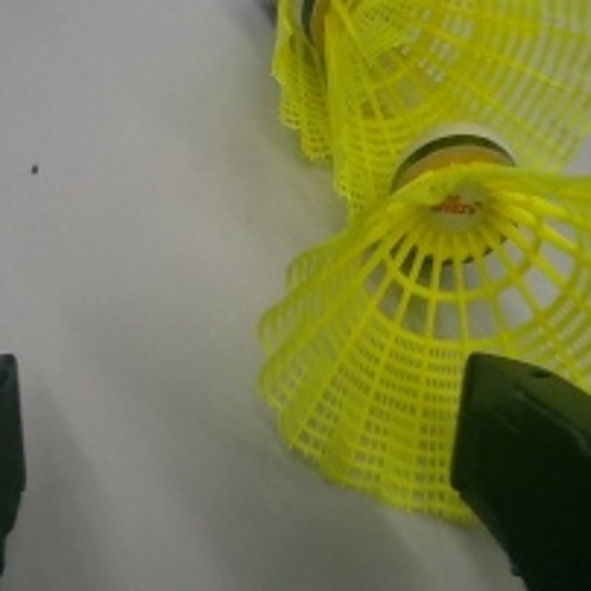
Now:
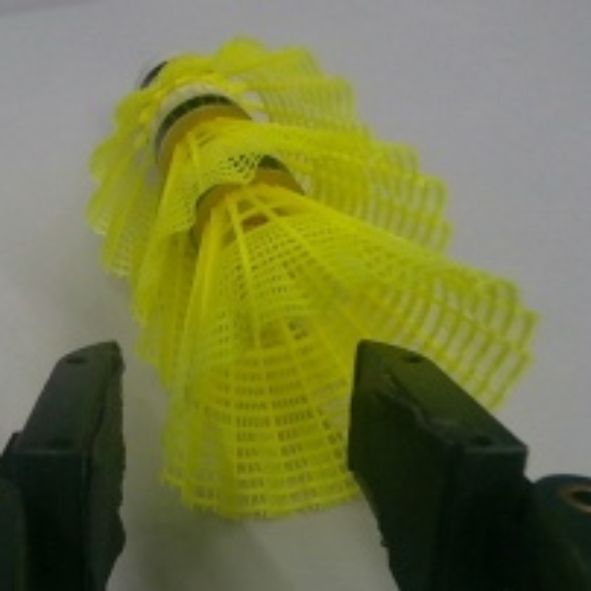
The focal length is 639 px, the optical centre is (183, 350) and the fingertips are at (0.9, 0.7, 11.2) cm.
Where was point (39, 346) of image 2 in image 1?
[192, 194]
